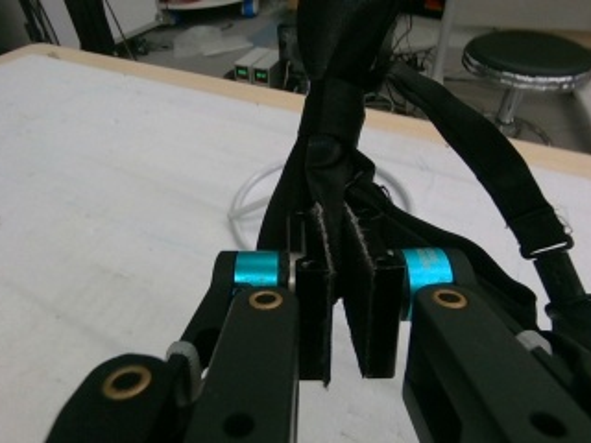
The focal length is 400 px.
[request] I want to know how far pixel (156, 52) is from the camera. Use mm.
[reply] ~2355 mm
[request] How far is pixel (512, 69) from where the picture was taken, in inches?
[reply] ~39.9 in
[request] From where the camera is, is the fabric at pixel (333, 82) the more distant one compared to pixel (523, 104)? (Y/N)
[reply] N
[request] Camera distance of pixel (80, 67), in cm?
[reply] ~53.3 cm
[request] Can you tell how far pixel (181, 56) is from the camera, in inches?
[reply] ~90.1 in
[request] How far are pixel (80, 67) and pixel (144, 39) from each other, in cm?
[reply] ~225.6 cm
